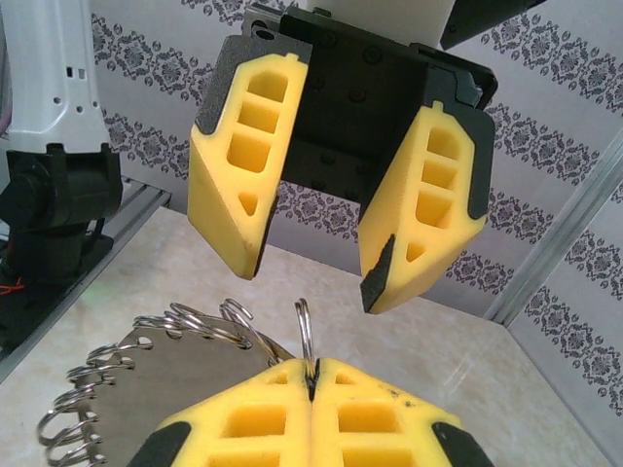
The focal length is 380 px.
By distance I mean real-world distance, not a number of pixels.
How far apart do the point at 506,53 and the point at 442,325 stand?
1.542ft

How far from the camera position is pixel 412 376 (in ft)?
1.672

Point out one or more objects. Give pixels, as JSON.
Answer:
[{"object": "small ring", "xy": [304, 326]}]

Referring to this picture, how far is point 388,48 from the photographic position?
131 millimetres

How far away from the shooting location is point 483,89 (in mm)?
145

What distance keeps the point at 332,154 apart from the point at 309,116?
0.061 ft

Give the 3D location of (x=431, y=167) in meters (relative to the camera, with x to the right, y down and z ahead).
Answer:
(0.036, -0.021, 0.116)

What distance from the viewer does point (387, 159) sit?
14.6 centimetres

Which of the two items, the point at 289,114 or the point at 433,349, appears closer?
the point at 289,114

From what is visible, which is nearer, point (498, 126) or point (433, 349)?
point (433, 349)

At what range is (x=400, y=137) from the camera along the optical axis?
0.136 m

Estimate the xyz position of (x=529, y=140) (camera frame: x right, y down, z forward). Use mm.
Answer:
(393, -176, 686)

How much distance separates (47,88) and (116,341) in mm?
231

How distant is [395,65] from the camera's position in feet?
0.438

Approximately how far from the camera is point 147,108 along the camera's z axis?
63.5cm

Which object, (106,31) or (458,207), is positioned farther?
(106,31)

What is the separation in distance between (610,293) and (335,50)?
28.65 inches

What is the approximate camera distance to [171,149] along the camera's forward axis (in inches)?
26.20
